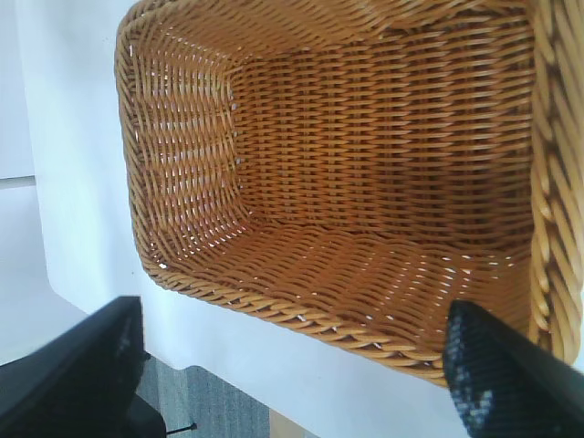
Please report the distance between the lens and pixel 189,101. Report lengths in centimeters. Around 35.2 cm
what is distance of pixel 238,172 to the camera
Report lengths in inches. Around 14.7 in
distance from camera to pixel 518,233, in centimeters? Around 23.7 cm
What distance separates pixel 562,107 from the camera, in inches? Around 5.5 in
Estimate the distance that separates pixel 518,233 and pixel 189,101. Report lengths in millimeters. Around 243 mm
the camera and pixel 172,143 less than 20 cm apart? Nope
